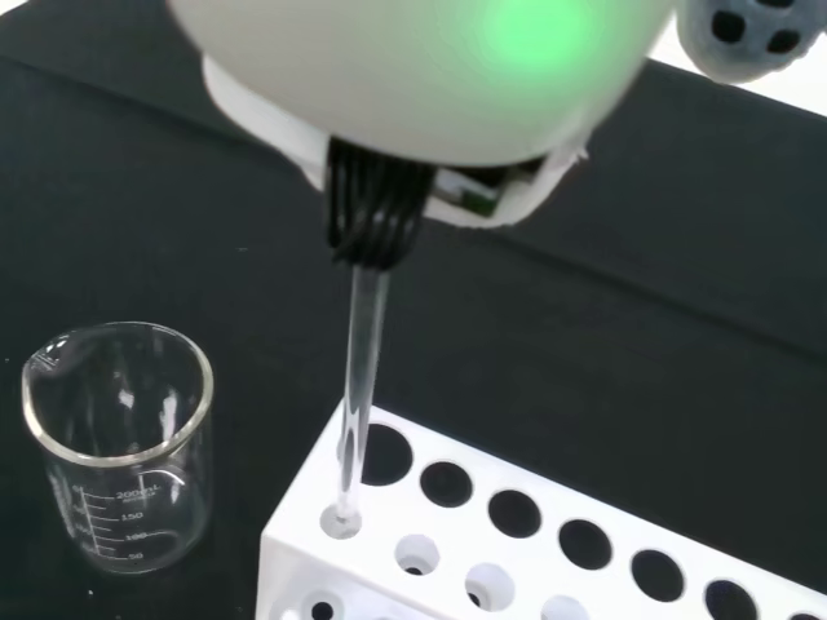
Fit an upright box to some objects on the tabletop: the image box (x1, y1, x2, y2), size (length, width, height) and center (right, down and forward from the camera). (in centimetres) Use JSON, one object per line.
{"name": "clear glass beaker", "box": [22, 323, 213, 574], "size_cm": [6.6, 6.5, 9.6], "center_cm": [-11.9, 6.3, 33.5]}

